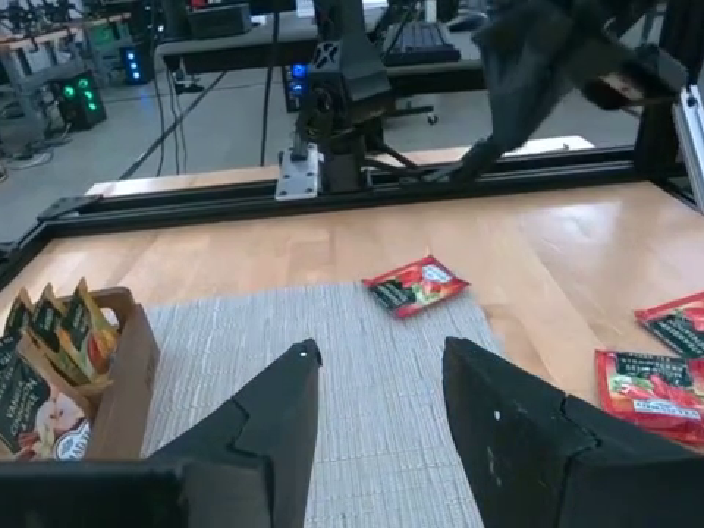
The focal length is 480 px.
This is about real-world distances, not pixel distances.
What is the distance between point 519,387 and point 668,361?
1.002 feet

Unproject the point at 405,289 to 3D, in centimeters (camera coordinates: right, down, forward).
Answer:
(4.5, 2.2, 40.8)

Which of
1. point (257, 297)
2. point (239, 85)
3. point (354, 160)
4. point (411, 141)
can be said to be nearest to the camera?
point (257, 297)

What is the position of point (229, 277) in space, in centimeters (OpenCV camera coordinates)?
(-11.8, 1.3, 45.2)

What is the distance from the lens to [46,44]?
13.469ft

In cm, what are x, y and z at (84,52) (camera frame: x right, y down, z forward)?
(-273.9, -216.9, 473.0)

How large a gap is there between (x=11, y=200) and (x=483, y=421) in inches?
142.25

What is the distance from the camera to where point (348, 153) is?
21.29 inches

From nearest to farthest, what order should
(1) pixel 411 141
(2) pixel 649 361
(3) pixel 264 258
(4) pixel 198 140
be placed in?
1. (2) pixel 649 361
2. (3) pixel 264 258
3. (1) pixel 411 141
4. (4) pixel 198 140

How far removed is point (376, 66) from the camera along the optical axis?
1.628 feet

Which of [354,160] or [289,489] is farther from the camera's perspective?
[354,160]

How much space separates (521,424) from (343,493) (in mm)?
213

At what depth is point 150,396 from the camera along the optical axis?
323mm

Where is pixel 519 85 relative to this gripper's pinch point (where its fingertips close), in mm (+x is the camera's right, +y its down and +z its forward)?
(91, -122, 167)

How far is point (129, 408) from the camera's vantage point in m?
0.285

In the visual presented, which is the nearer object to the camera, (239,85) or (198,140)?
(198,140)

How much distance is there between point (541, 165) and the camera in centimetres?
59.7

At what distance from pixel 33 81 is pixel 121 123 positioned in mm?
745

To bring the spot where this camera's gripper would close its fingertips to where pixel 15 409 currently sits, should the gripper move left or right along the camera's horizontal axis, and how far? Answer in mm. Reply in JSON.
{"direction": "left", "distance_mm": 159}

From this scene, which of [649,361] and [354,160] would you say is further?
[354,160]

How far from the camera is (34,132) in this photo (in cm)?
383.4

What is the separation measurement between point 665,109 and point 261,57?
0.730 metres

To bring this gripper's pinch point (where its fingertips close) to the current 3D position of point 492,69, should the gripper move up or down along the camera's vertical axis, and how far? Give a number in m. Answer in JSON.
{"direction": "up", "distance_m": 0.135}

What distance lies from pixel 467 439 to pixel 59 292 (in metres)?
0.473

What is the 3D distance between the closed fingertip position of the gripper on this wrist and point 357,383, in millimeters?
224

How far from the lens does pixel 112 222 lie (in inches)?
21.84

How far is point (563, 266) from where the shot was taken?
1.407 ft
